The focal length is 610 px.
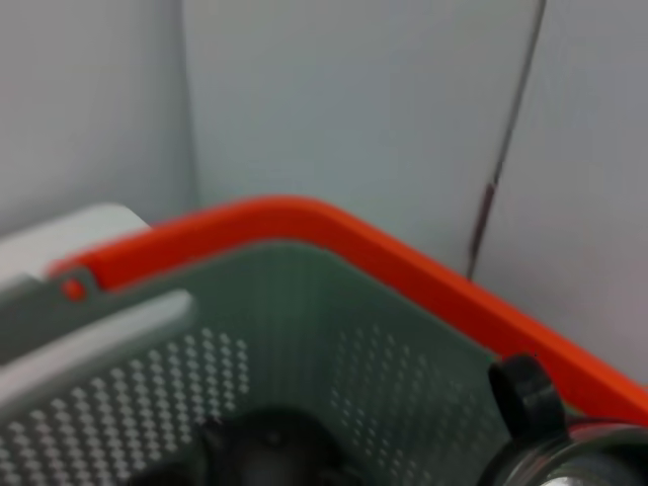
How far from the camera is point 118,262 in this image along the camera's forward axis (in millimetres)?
301

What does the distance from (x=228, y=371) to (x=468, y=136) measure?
0.23m

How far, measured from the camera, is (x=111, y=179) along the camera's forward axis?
26.28 inches

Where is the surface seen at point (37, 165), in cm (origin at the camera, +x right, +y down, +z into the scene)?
(-28.6, -7.9, 60.7)

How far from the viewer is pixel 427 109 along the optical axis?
438 mm

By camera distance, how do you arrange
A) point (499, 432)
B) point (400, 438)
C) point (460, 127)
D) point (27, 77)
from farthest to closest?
point (27, 77)
point (460, 127)
point (400, 438)
point (499, 432)

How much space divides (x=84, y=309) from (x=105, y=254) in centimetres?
2.8

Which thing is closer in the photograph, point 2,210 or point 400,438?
point 400,438

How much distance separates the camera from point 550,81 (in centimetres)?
40.0

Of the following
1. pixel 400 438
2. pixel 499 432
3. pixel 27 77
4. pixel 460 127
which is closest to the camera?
pixel 499 432

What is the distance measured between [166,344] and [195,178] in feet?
1.42

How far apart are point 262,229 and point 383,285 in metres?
0.07

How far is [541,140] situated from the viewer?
426mm

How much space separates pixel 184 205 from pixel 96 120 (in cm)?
16.7

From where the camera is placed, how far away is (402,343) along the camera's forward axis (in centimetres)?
32.8

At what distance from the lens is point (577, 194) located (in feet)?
1.41

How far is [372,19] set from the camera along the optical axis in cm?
42.7

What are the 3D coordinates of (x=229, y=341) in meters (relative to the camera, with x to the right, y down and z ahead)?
(-0.060, 0.057, 0.366)

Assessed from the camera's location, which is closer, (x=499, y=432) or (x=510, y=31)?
(x=499, y=432)

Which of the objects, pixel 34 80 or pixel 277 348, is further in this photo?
pixel 34 80

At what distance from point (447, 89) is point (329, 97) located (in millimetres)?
108

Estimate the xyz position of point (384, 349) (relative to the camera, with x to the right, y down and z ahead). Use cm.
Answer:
(3.0, 5.8, 34.0)

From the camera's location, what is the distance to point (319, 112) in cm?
52.1
